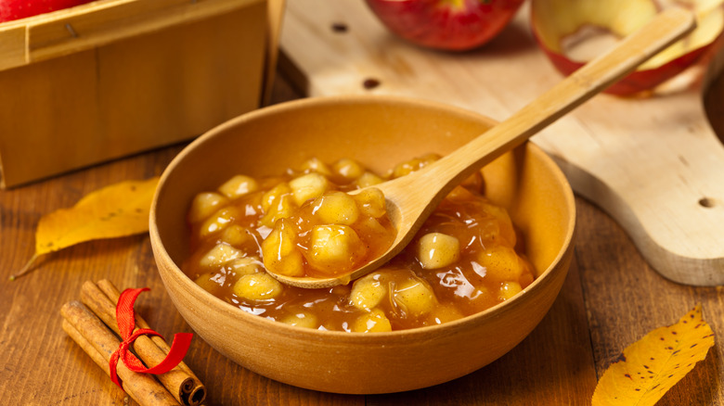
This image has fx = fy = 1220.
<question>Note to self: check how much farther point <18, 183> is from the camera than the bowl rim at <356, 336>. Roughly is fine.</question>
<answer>approx. 0.14 m</answer>
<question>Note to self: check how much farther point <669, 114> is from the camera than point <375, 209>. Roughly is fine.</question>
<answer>approx. 0.12 m</answer>
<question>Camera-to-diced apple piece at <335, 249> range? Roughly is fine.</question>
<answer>approx. 0.41 m</answer>
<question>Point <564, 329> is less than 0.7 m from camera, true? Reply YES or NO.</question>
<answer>YES</answer>
